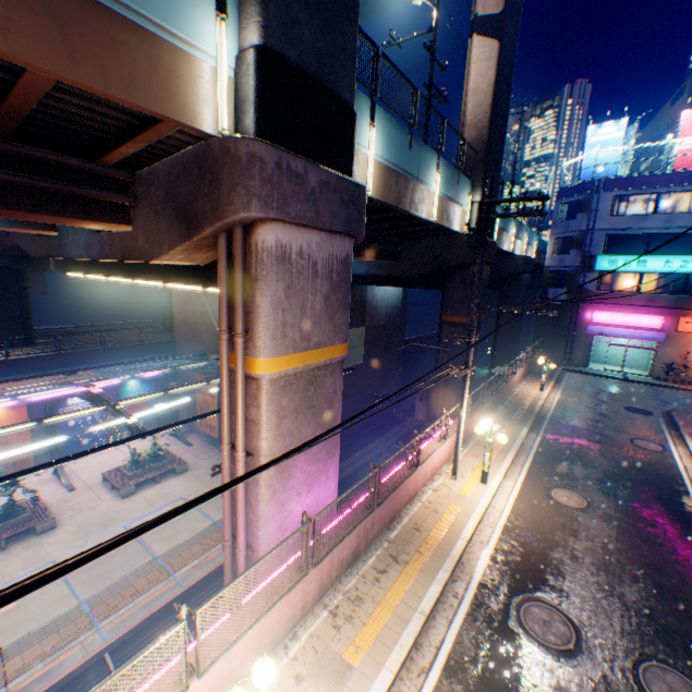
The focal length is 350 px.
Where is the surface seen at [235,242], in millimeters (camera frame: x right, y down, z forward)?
(-2177, -2042, 6895)

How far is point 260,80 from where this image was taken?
6328mm

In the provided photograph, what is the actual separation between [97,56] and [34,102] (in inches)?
54.5

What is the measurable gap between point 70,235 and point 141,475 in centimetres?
1529

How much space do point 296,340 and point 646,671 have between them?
947 cm

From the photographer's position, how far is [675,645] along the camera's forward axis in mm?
7198

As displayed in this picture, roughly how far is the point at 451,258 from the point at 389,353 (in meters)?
15.4

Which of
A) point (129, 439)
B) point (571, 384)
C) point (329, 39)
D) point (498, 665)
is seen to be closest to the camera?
point (498, 665)

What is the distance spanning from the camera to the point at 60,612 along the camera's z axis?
42.8ft

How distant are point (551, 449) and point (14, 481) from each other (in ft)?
81.5

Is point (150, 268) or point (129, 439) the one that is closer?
point (150, 268)

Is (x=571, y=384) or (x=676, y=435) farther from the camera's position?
(x=571, y=384)

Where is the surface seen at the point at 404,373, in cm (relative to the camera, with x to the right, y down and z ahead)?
(688, 322, 4085)

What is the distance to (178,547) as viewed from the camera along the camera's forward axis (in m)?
16.4

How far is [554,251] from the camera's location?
109 feet

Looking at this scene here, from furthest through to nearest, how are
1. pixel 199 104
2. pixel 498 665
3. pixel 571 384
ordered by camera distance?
1. pixel 571 384
2. pixel 498 665
3. pixel 199 104

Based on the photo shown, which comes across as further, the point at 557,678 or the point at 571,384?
the point at 571,384

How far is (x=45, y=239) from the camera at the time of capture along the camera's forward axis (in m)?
12.7

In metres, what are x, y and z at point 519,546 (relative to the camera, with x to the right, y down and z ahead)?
(4.82, 5.59, 9.70)

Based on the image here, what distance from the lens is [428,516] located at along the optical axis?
10438 millimetres

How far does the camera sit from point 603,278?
29.9 meters

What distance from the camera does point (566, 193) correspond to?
31550 mm

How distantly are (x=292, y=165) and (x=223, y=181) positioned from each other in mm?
1431
